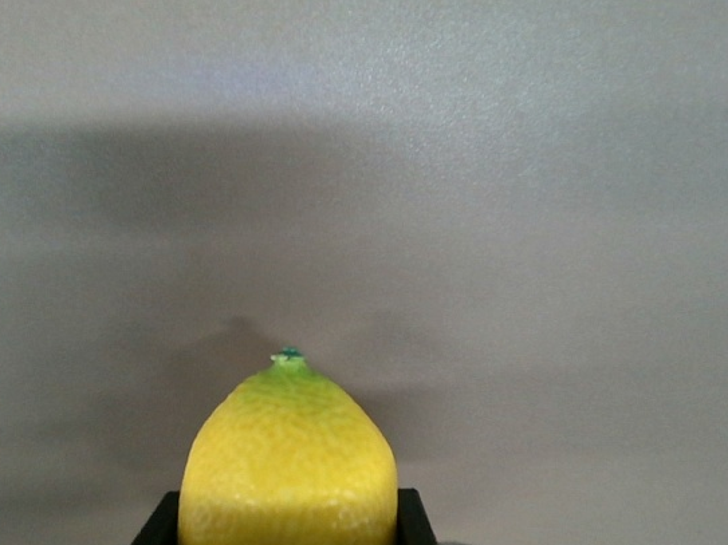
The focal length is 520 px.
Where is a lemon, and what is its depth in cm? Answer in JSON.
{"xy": [286, 526], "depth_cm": 11.8}
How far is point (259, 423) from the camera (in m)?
0.13
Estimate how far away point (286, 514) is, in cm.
11.9
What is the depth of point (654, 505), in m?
0.20
